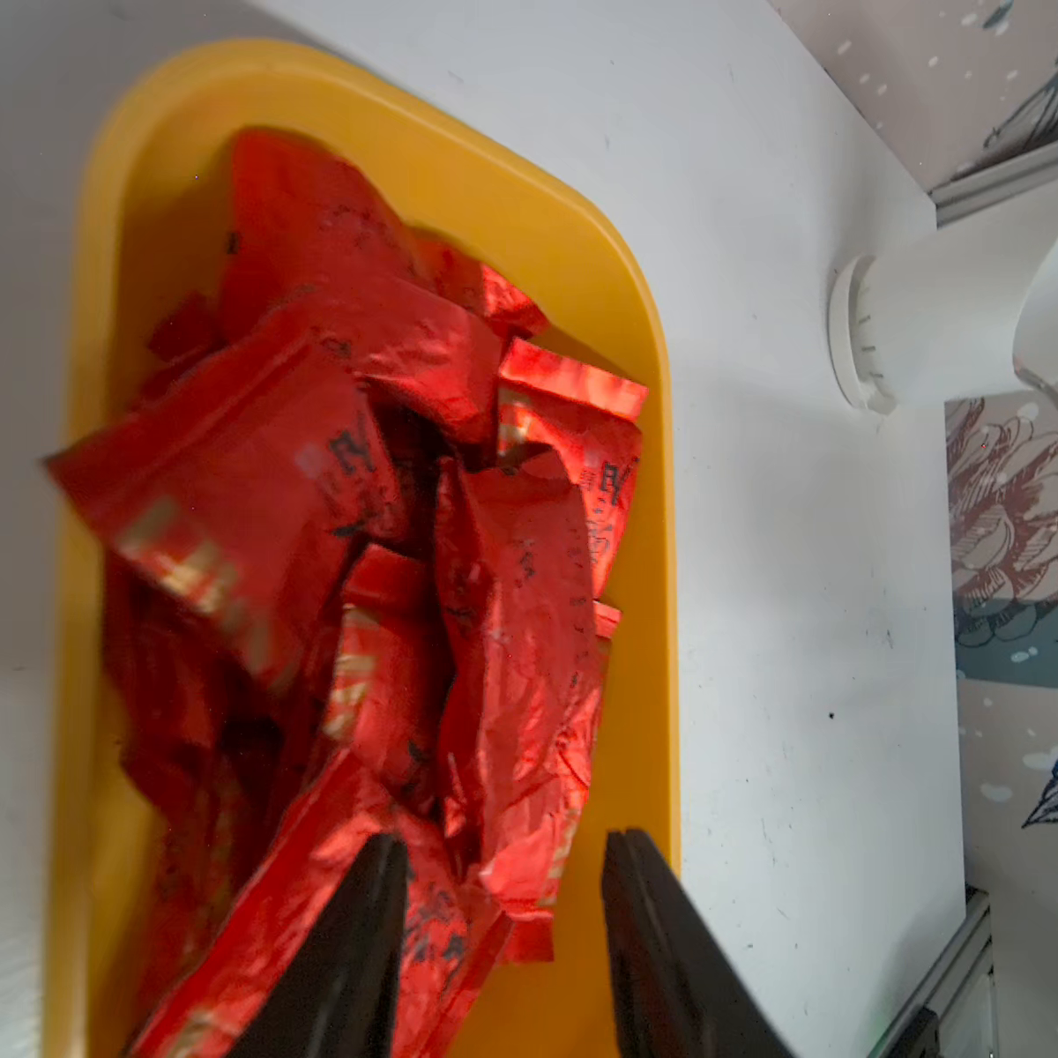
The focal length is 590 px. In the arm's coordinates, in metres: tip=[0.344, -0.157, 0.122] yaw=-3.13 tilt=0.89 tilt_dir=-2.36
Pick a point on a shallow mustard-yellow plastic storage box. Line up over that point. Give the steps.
Shallow mustard-yellow plastic storage box: at (159, 174)
Where the gripper would land: (392, 792)
Error right in the image ≈ -0.046 m
Error up in the image ≈ 0.114 m
Image right, in the arm's axes = (cos(yaw), sin(yaw)) = (cos(-3.13), sin(-3.13)) = (-1.000, -0.012)
Image up, in the arm's axes = (-sin(yaw), cos(yaw)) = (0.012, -1.000)
Move = error right · image right + error up · image up = -0.046 · (-1.000, -0.012) + 0.114 · (0.012, -1.000) = (0.047, -0.113) m
Goal = tip + move = (0.344, -0.157) + (0.047, -0.113) = (0.391, -0.270) m
Distance to move = √(0.047² + (-0.113)²) = 0.122 m
Lined up to begin with (within 0.02 m)? 0.122 ≥ 0.02, so no
